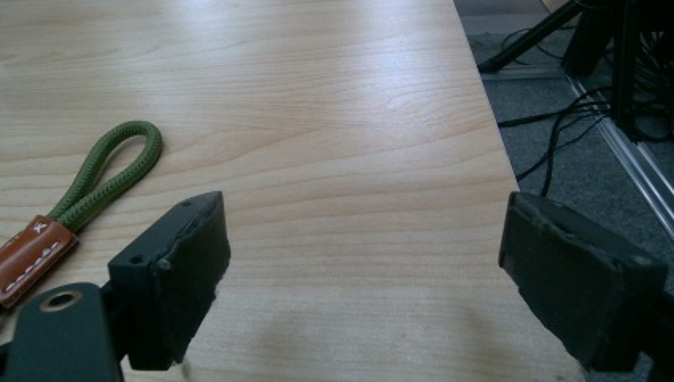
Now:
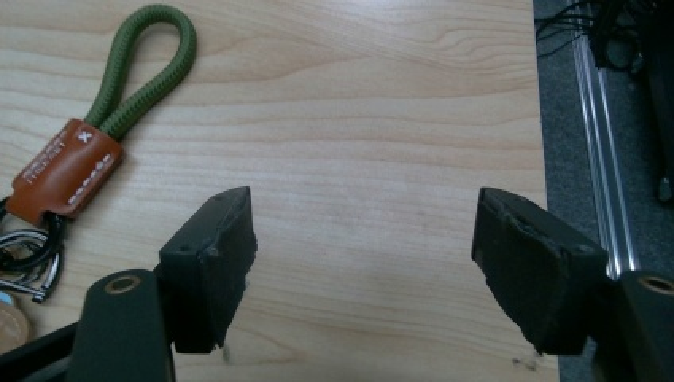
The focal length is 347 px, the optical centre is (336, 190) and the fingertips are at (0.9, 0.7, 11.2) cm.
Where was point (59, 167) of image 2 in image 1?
[7, 259]
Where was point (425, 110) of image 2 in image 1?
[375, 163]
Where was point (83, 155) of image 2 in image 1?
[33, 244]
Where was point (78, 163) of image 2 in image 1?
[26, 252]
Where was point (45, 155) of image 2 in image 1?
[1, 250]
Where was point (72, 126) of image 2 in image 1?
[33, 221]
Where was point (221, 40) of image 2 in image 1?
[185, 140]
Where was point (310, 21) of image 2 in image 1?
[264, 113]
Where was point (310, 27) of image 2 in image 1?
[264, 118]
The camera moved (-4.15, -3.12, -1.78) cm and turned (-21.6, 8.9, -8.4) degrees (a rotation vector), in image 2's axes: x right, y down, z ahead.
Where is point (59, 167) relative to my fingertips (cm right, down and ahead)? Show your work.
In image 1: (7, 259)
Lens distortion: small
With the camera's turn undone = (7, 259) rotated by (21.6, -8.9, 8.4) degrees = (-123, 63)
Shift in x = -123 - 59 = -182 px
Pixels from centre = -123 - 336 = -459 px
Depth = (focal length · move right - pixels from centre · move ahead) / shift = (347 · (-4.15) - (-459) · (-1.78)) / (-182) = (-1440.05 - 817.02) / (-182) = -2257.07 / (-182) = 12.4 cm
Right of the camera = (x - centre x) · depth / focal length = (59 - 336) · 12.4 / 347 = -9.9 cm
Down from the camera = (y - centre y) · depth / focal length = (167 - 190) · 12.4 / 347 = -0.8 cm
Offset = (right, down, depth) - fingertips = (-9.9, -0.8, 12.4) - (0.9, 0.7, 11.2) = (-10.8, -1.5, 1.2) cm
Between the fingers? no
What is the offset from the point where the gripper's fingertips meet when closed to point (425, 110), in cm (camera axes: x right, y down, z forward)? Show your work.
In image 1: (375, 163)
Lens distortion: small
With the camera's turn undone = (375, 163) rotated by (21.6, -8.9, 8.4) degrees = (336, 24)
Shift in x = 336 - 425 = -89 px
Pixels from centre = 336 - 336 = 0 px
Depth = (focal length · move right - pixels from centre · move ahead) / shift = (347 · (-4.15) - 0 · (-1.78)) / (-89) = (-1440.05 - 0) / (-89) = -1440.05 / (-89) = 16.2 cm
Right of the camera = (x - centre x) · depth / focal length = (425 - 336) · 16.2 / 347 = 4.2 cm
Down from the camera = (y - centre y) · depth / focal length = (110 - 190) · 16.2 / 347 = -3.7 cm
Offset = (right, down, depth) - fingertips = (4.2, -3.7, 16.2) - (0.9, 0.7, 11.2) = (3.3, -4.4, 5.0) cm
Between the fingers? no
